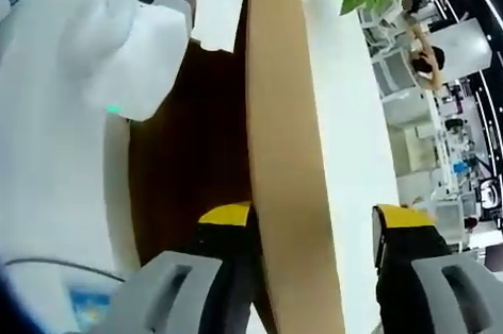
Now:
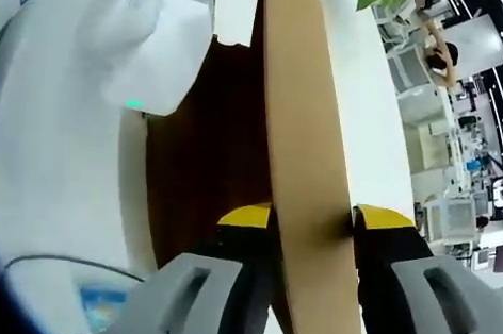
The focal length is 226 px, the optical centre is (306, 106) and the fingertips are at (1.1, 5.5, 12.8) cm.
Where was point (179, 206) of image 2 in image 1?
[162, 209]
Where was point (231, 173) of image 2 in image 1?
[212, 177]
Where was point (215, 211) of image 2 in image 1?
[197, 214]
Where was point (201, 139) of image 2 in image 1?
[183, 144]
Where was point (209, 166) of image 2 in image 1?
[190, 170]
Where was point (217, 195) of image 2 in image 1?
[199, 198]
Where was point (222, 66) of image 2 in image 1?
[204, 72]
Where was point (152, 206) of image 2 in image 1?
[136, 209]
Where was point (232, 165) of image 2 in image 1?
[213, 169]
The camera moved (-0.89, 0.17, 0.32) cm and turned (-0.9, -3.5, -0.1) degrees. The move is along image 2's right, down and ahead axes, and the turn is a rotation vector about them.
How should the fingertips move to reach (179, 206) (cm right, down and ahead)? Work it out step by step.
Same point in image 1: (162, 209)
Lens distortion: too large to triangulate
Estimated depth ~ 22.0 cm
Right of the camera ~ -15.4 cm
Down from the camera ~ 12.2 cm
From the fingertips = (right, down, depth) - fingertips = (-15.4, 12.2, 22.0) - (1.1, 5.5, 12.8) = (-16.5, 6.7, 9.2) cm
Between the fingers? no
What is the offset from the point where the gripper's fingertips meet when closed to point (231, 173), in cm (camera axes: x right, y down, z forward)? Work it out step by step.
Same point in image 1: (212, 177)
Lens distortion: too large to triangulate
Estimated depth ~ 27.8 cm
Right of the camera ~ -10.0 cm
Down from the camera ~ 9.0 cm
From the fingertips = (right, down, depth) - fingertips = (-10.0, 9.0, 27.8) - (1.1, 5.5, 12.8) = (-11.1, 3.5, 15.0) cm
Between the fingers? no
